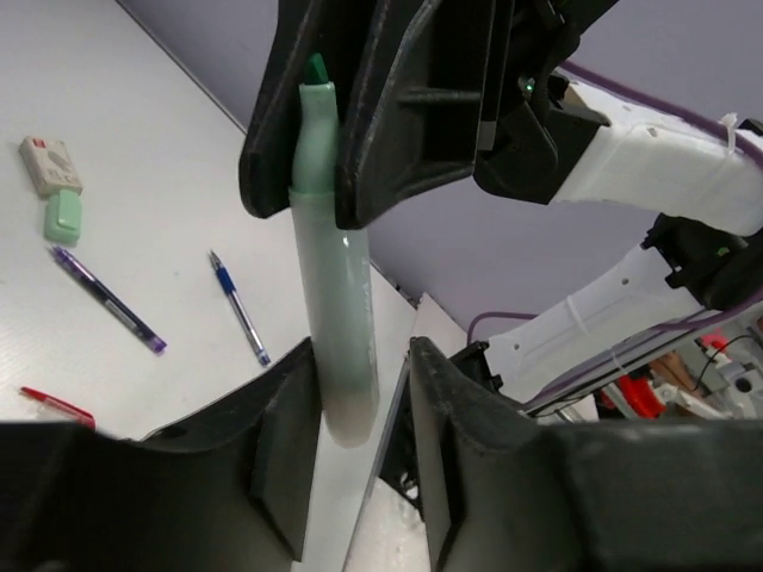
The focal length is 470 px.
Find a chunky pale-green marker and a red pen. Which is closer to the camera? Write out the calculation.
Chunky pale-green marker: at (335, 265), depth ≈ 10.8 cm
Red pen: at (30, 392), depth ≈ 30.0 cm
Compare the depths: 10.8 < 30.0
Answer: chunky pale-green marker
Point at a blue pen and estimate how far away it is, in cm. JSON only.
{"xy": [223, 277], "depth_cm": 48.4}
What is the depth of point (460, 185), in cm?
72.5
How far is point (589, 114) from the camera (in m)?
0.249
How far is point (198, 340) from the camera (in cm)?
42.4
